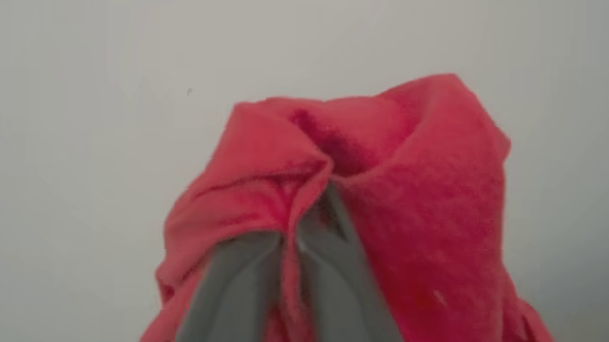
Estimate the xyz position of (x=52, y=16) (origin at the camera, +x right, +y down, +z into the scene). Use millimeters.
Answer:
(-248, -152, 438)

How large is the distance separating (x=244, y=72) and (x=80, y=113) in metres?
0.18

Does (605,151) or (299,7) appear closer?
(299,7)

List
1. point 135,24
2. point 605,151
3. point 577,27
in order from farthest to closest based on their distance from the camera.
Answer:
point 605,151 > point 577,27 > point 135,24

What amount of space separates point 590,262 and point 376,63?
504mm

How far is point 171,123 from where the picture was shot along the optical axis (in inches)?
20.23

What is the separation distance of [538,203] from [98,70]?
1.958ft

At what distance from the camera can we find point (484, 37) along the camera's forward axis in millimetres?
529

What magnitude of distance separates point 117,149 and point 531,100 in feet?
1.65

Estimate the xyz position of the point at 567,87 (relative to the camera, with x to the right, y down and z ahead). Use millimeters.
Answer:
(331, -105, 581)

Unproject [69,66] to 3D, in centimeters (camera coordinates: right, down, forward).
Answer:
(-24.2, -10.7, 46.6)

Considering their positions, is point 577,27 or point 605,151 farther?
point 605,151

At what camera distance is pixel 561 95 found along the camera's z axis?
585mm

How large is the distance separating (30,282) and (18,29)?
0.33 meters

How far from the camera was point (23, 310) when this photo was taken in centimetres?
61.0

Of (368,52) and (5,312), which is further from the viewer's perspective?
(5,312)

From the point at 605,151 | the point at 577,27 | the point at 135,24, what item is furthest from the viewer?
the point at 605,151

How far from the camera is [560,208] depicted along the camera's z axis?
679 millimetres

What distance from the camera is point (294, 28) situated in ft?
1.59

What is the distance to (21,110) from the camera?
48.0 cm

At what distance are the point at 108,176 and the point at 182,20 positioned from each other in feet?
0.66

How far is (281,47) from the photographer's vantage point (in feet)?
1.62

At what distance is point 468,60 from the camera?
0.54 m
